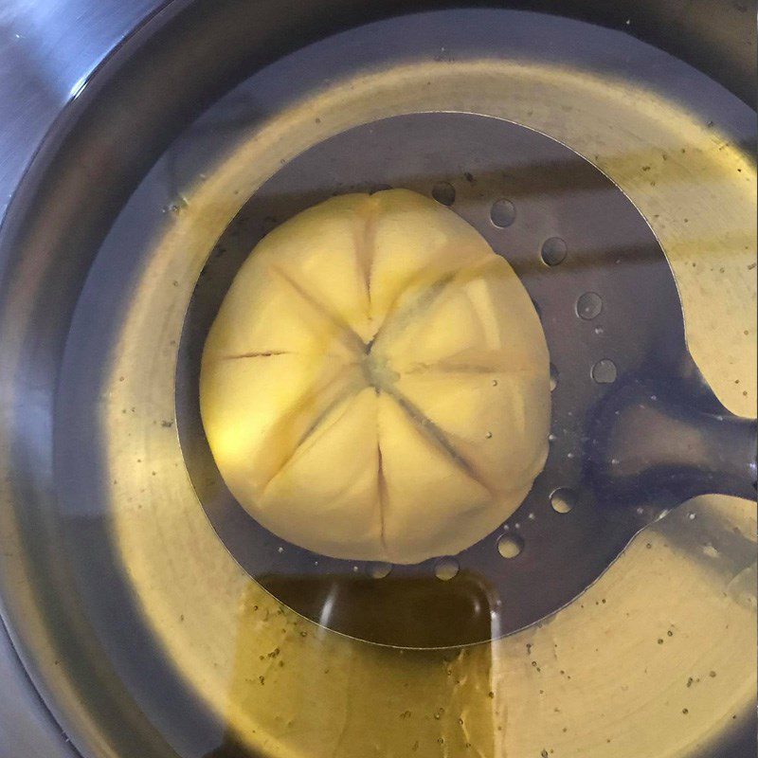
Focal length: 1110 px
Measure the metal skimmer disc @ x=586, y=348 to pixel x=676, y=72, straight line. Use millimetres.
57 millimetres

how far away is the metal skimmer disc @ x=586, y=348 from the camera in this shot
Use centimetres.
21.3 centimetres

